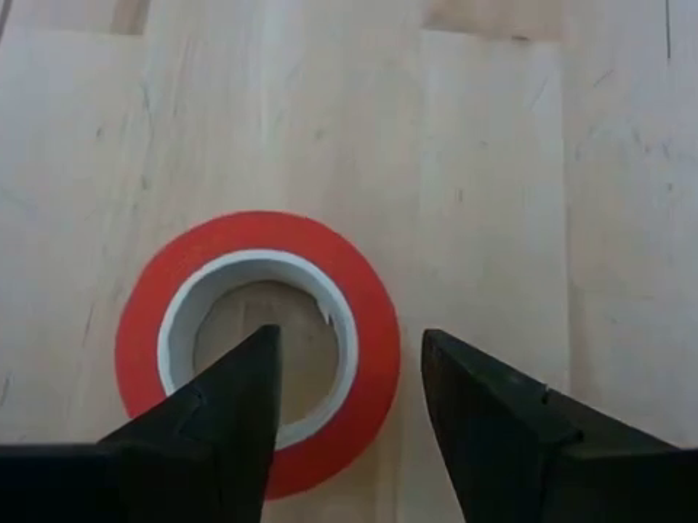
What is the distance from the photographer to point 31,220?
0.13 m

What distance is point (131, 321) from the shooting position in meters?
0.12

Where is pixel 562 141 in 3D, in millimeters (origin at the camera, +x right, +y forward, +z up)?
(66, 152, 37)

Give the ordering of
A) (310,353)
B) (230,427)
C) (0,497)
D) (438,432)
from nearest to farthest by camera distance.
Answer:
(0,497) → (230,427) → (438,432) → (310,353)

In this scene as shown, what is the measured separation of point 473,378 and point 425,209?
0.07 meters

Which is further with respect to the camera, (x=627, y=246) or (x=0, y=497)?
(x=627, y=246)

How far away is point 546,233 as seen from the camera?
14.3 cm

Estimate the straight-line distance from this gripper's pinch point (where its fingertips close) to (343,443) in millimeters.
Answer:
23

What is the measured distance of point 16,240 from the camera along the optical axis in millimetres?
125

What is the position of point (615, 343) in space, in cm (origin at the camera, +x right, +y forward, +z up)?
(7.4, 13.7, -2.3)

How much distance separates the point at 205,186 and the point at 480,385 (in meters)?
0.09

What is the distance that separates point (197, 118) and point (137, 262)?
47mm

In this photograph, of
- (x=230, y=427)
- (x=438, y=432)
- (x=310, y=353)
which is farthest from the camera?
(x=310, y=353)

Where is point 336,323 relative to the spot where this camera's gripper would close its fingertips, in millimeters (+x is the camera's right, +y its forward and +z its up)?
(-4, 12, 4)

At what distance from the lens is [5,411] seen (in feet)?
0.37

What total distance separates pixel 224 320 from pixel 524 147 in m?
0.10

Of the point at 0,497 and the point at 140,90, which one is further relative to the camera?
the point at 140,90

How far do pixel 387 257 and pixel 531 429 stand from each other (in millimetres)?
76

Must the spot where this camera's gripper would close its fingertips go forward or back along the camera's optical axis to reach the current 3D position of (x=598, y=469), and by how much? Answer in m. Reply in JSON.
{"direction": "back", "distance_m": 0.057}

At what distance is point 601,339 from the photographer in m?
0.14

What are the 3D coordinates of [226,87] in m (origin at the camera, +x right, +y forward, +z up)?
(-0.038, 0.144, 0.054)

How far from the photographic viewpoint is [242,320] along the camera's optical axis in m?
0.13

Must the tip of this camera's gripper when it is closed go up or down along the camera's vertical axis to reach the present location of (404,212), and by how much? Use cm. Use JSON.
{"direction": "up", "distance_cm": 3.4}

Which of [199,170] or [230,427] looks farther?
[199,170]

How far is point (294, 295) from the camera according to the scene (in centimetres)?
12.9

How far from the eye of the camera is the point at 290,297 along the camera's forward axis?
0.424ft

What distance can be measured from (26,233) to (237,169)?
0.06 meters
